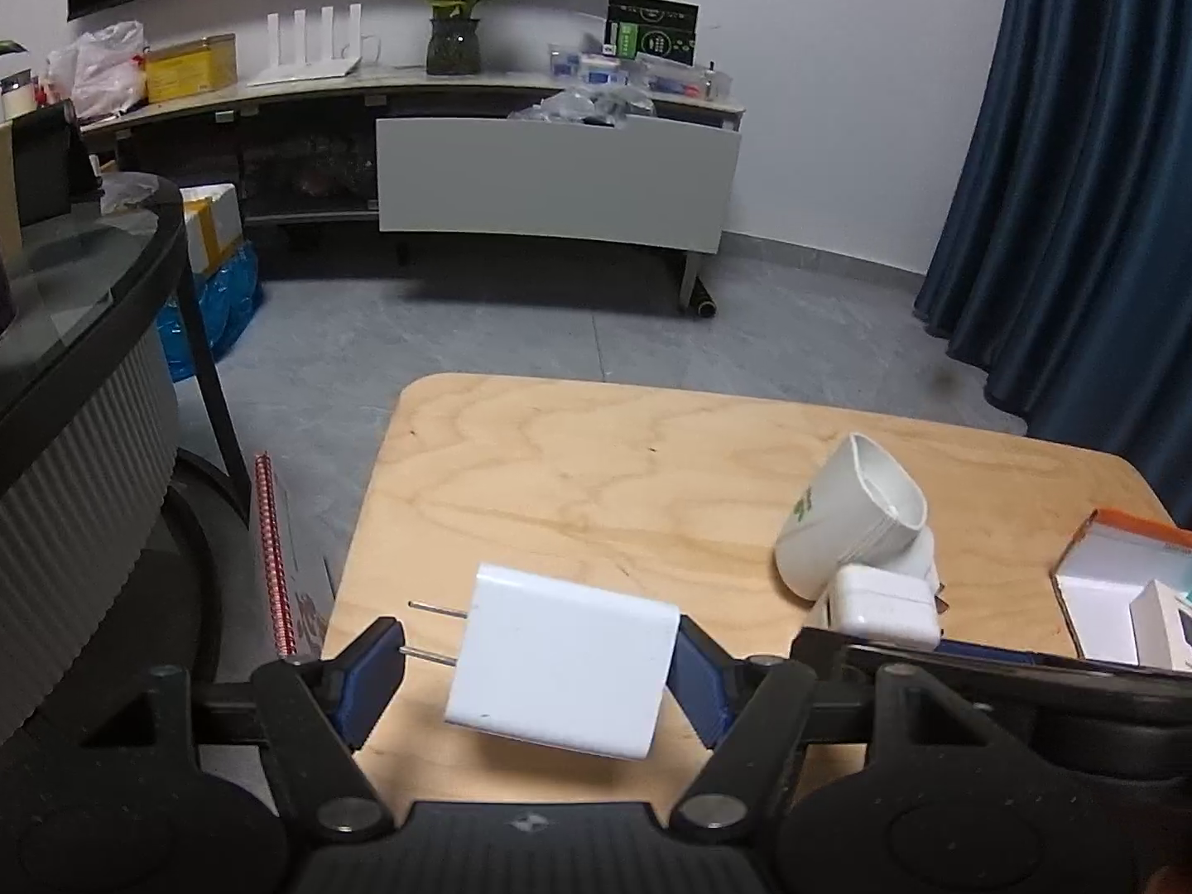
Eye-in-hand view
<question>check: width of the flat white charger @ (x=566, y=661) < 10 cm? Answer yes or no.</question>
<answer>yes</answer>
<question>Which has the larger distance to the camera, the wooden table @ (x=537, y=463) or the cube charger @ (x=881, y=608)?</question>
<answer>wooden table</answer>
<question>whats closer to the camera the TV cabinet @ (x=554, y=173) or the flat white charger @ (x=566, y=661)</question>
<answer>flat white charger</answer>
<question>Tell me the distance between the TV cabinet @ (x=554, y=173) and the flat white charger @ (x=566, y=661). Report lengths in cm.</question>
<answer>95.5</answer>
